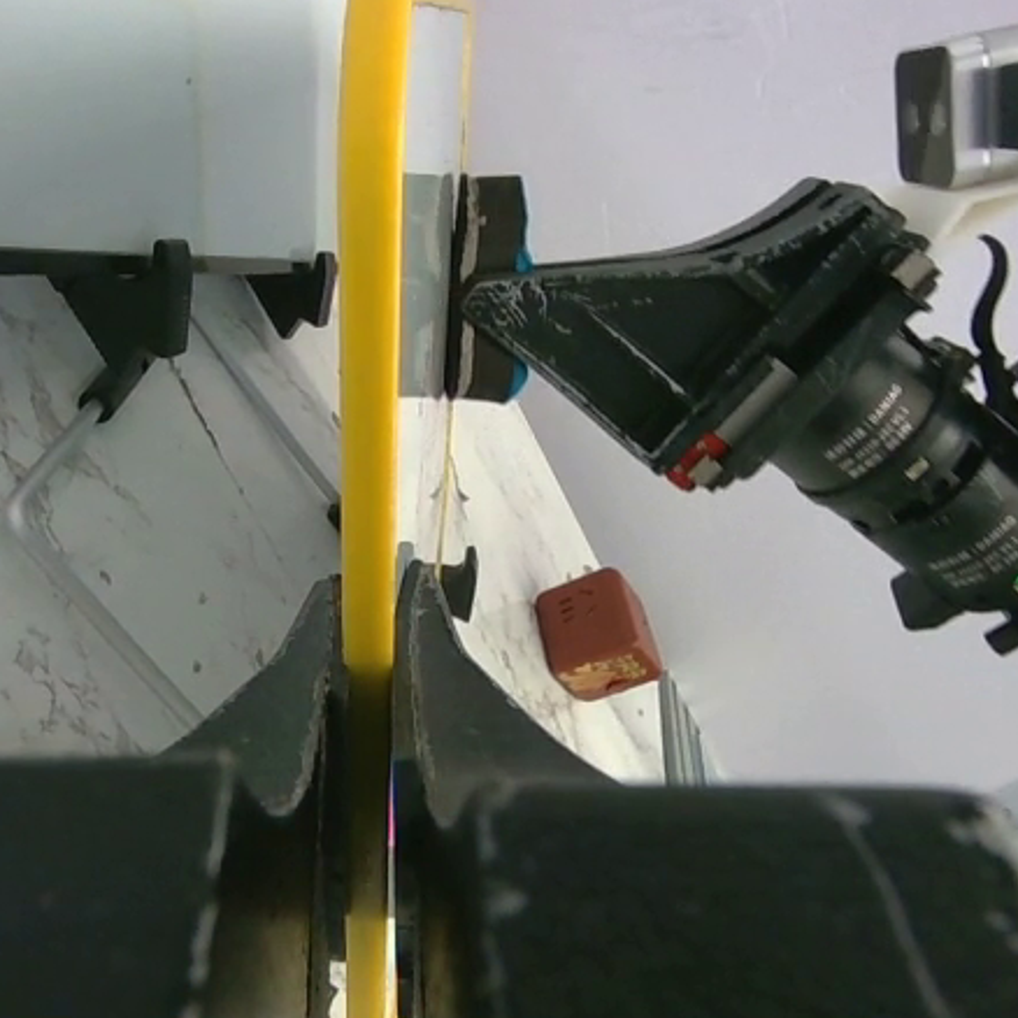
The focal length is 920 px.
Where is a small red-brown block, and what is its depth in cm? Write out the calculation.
Location: (593, 626)
Opposite edges: (577, 580), (614, 692)
Span in pixels = √((614 − 577)² + (692 − 580)²) = 118 px
True span ≈ 7.2 cm
Depth = focal length × true span / span in pixels = 920 × 7.2 / 118 = 56.1 cm
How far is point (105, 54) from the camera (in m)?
0.211
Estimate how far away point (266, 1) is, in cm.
29.3
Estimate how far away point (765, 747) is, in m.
0.921
